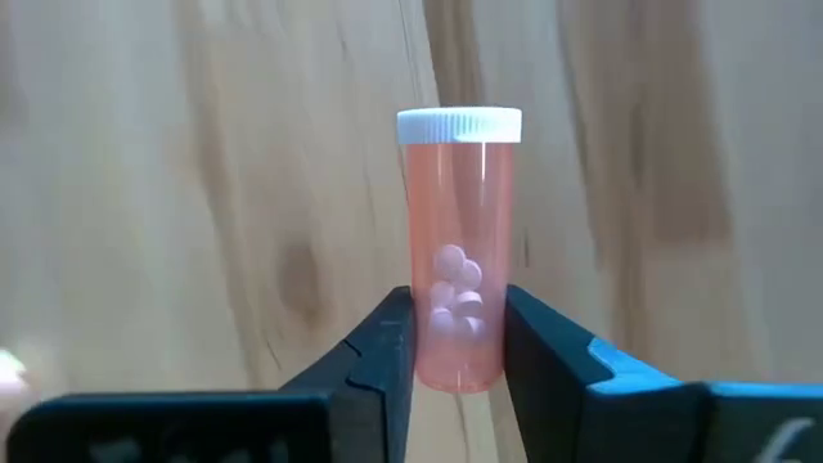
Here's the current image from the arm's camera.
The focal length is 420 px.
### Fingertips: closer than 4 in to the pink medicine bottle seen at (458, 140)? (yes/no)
Yes

